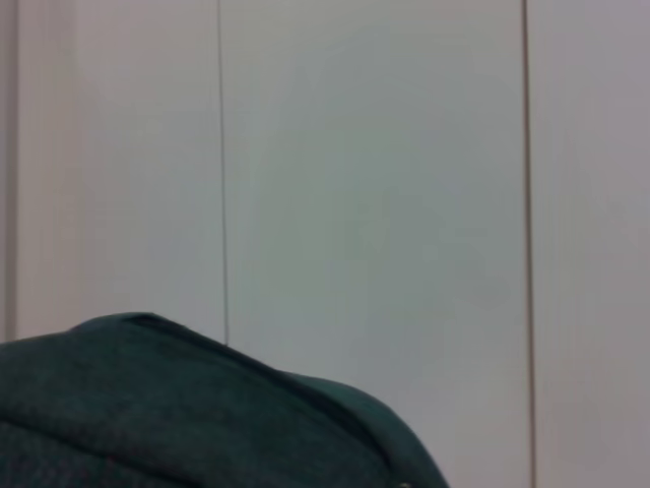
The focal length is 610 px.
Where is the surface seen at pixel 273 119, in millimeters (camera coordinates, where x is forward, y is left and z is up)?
(674, 64, 139)

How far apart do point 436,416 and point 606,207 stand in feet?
0.746

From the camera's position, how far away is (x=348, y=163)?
598 mm

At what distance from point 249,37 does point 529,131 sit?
0.365 meters

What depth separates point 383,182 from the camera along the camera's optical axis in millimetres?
568

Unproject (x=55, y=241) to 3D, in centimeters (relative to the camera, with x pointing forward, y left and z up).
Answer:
(116.4, 51.9, 0.9)

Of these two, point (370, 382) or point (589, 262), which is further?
point (370, 382)

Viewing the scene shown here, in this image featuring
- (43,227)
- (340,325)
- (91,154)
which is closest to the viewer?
(340,325)

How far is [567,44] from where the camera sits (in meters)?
0.450

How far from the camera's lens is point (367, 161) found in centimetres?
58.1

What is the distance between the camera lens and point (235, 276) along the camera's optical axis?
730mm

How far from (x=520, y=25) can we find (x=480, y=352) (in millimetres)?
258

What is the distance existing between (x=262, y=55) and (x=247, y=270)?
0.796 feet

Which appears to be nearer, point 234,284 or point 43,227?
point 234,284

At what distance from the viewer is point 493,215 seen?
0.495 meters

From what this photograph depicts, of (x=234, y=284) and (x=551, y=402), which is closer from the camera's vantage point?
(x=551, y=402)

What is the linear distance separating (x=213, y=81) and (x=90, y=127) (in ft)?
1.081

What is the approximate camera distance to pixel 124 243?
3.016 feet

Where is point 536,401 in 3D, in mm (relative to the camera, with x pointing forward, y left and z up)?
(476, -157, -119)

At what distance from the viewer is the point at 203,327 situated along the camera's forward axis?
0.776m

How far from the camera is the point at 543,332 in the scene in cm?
47.0

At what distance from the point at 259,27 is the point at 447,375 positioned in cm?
42.6

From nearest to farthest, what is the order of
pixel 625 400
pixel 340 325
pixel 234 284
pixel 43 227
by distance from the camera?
pixel 625 400 → pixel 340 325 → pixel 234 284 → pixel 43 227
